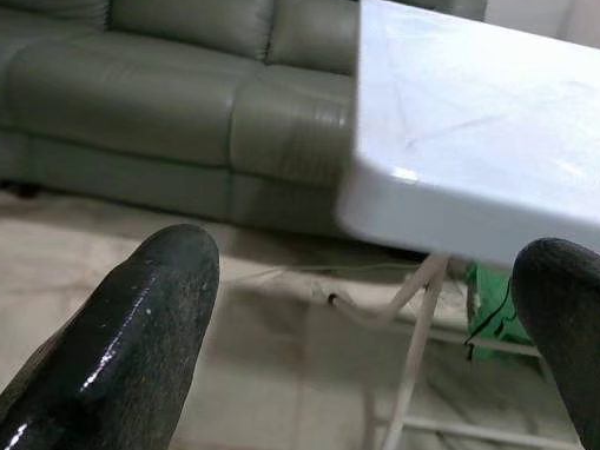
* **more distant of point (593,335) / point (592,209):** point (592,209)
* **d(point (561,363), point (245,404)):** 93.3 cm
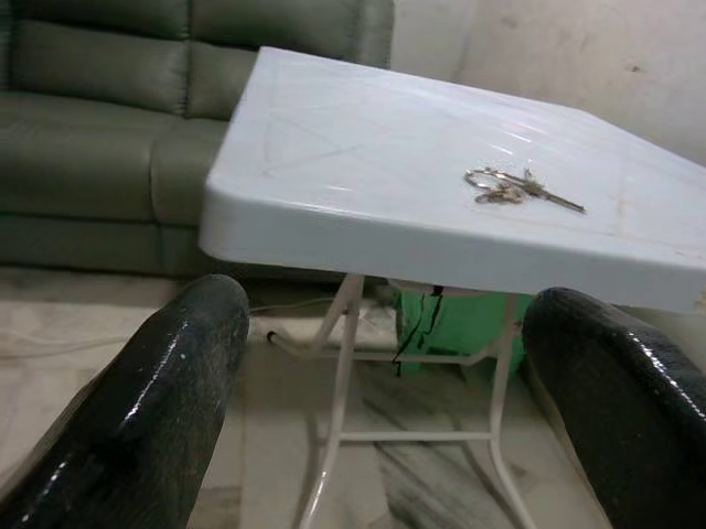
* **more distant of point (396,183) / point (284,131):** point (284,131)
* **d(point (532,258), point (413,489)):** 77.5 cm
